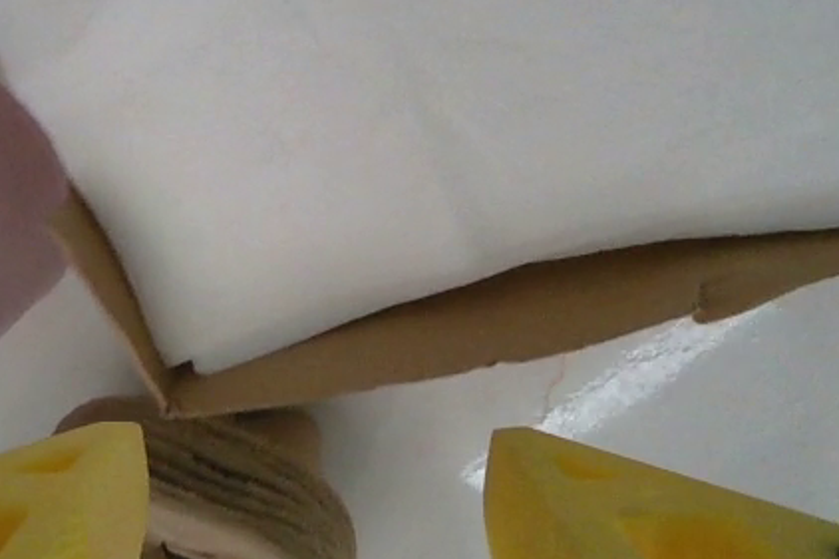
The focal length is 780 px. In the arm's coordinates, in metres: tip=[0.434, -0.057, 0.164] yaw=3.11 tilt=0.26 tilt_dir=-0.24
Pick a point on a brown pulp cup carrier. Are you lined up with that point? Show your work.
Brown pulp cup carrier: at (251, 512)
Going straight down, the gripper lands at: (430, 149)
Offset right in the image ≈ -0.040 m
Offset up in the image ≈ -0.101 m
Image right, in the arm's axes = (cos(yaw), sin(yaw)) = (cos(3.11), sin(3.11)) = (-1.000, 0.032)
Image up, in the arm's axes = (-sin(yaw), cos(yaw)) = (-0.032, -1.000)
Move = offset right × image right + offset up × image up = -0.040 × (-1.000, 0.032) + (-0.101) × (-0.032, -1.000) = (0.043, 0.100) m
Target = tip + move = (0.434, -0.057) + (0.043, 0.100) = (0.477, 0.043) m
Length of the move = √(0.043² + 0.100²) = 0.109 m
Lined up (within 0.02 m)? 0.109 ≥ 0.02, so no
